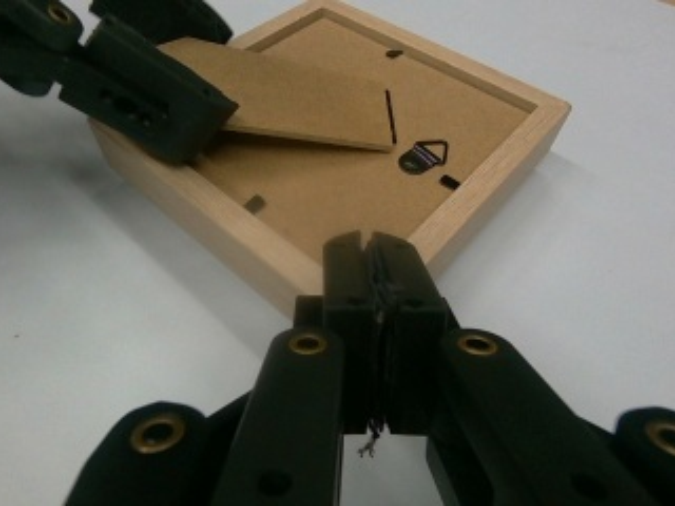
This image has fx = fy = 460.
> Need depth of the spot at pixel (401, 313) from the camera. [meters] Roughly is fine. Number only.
0.07
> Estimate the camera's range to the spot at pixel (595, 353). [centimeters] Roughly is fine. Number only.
14
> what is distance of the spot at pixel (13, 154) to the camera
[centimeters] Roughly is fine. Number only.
18
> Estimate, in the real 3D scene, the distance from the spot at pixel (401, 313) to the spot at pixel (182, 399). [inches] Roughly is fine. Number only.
3
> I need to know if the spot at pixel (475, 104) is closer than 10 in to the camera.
yes
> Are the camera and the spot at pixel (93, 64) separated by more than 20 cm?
no
